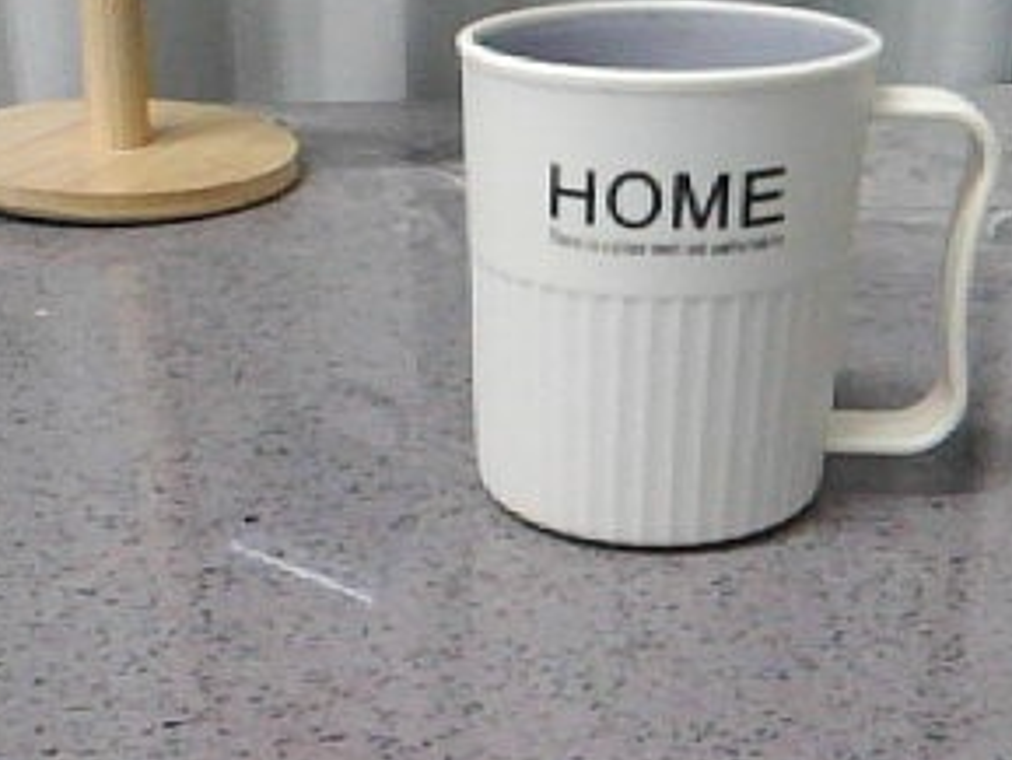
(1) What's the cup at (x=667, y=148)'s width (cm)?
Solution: approx. 9.9 centimetres
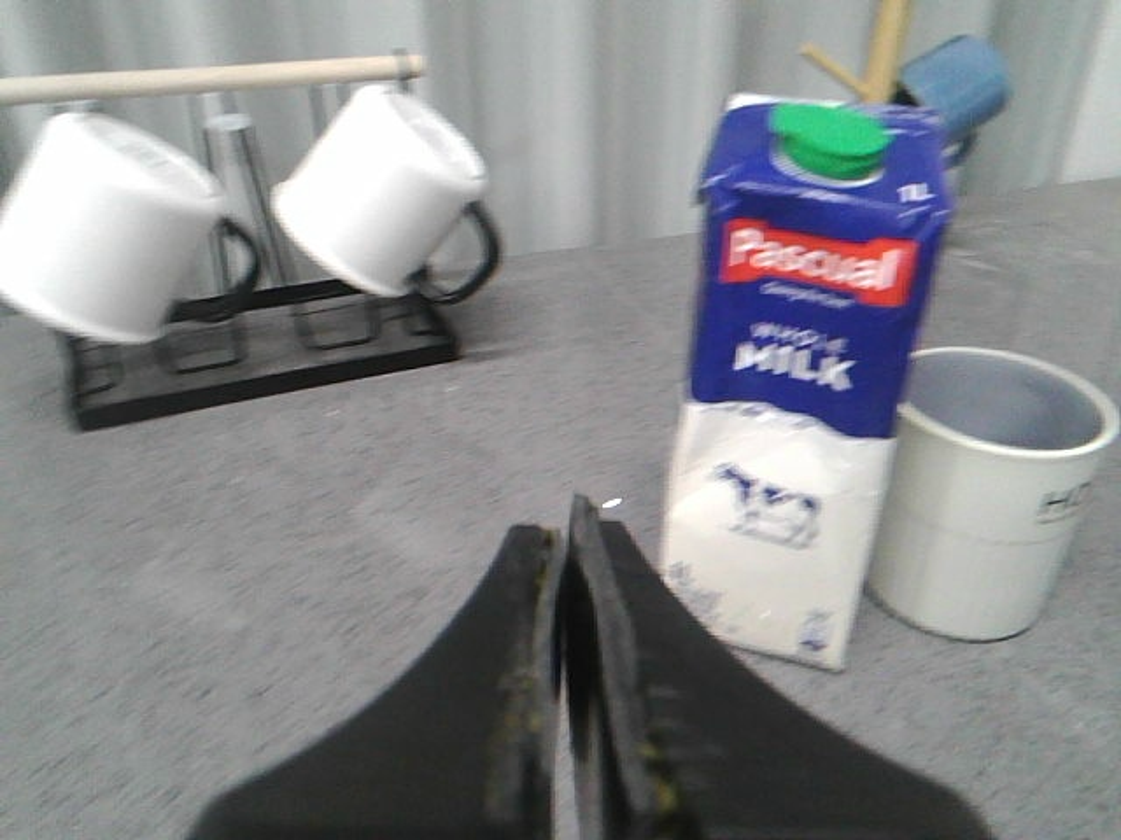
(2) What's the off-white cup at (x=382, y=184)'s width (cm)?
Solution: approx. 8.3 centimetres
